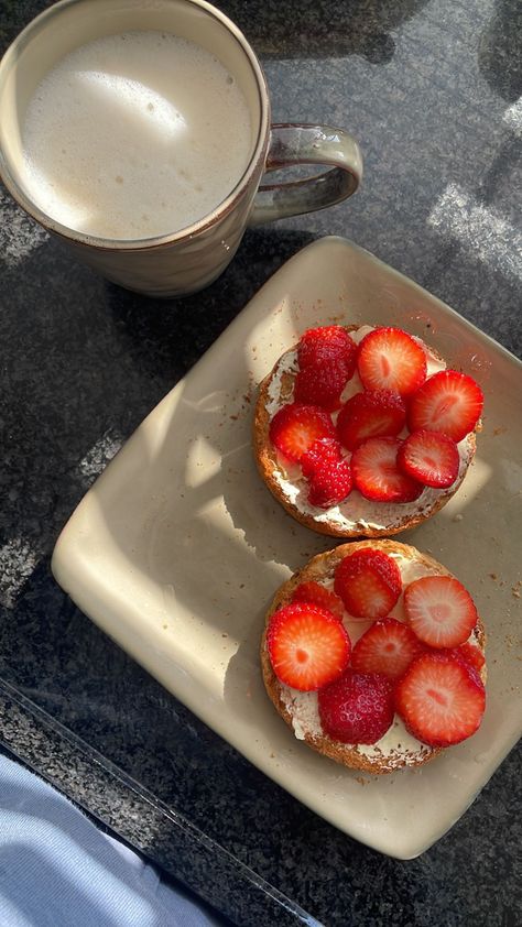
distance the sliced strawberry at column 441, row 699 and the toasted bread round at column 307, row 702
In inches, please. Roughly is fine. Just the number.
2
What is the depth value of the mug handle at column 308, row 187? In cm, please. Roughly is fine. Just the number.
50
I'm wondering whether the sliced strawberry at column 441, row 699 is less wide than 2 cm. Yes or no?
no
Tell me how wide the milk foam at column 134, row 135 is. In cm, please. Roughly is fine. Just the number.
8
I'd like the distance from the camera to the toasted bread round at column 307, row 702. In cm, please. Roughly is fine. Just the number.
51
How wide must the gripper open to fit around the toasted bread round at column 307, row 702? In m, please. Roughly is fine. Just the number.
0.08
